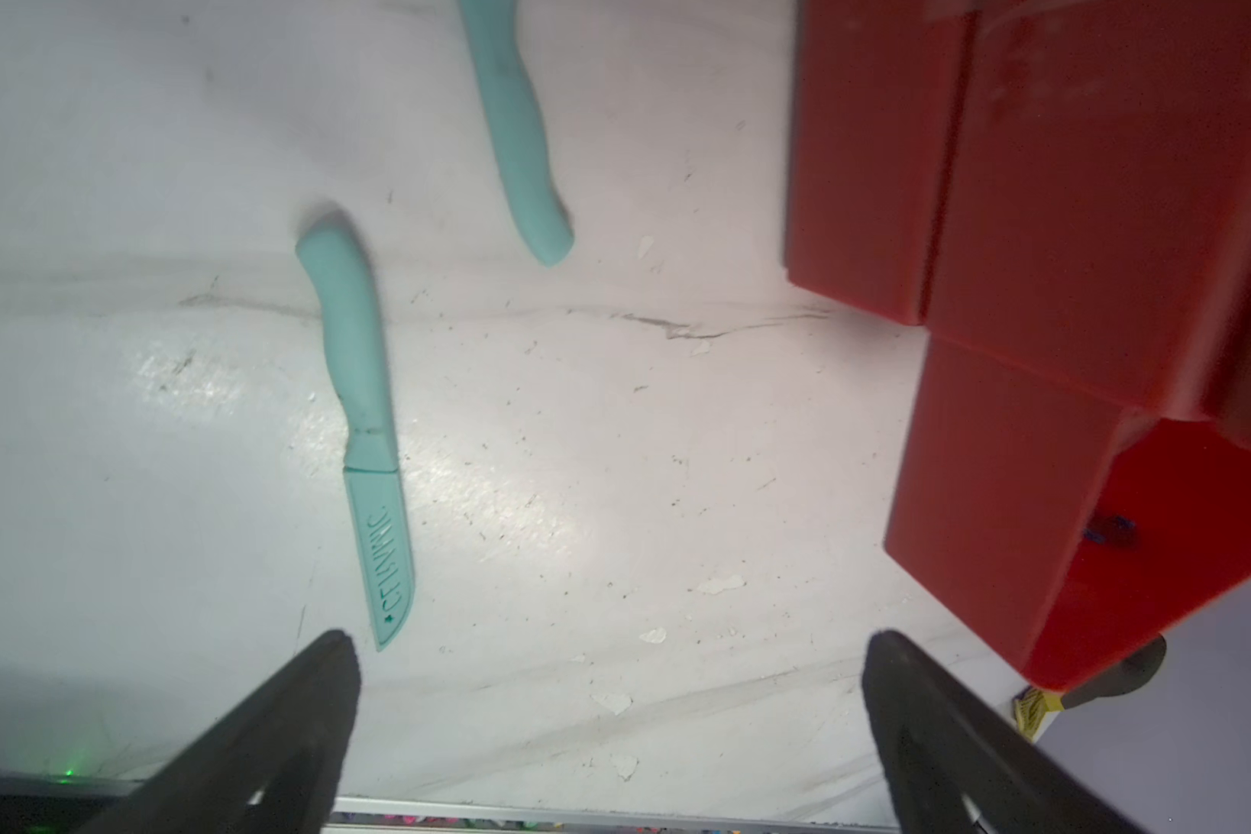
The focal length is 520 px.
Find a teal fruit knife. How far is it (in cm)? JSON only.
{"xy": [331, 256], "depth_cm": 17.4}
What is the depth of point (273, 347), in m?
0.178
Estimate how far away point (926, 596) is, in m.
0.394
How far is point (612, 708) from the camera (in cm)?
30.3
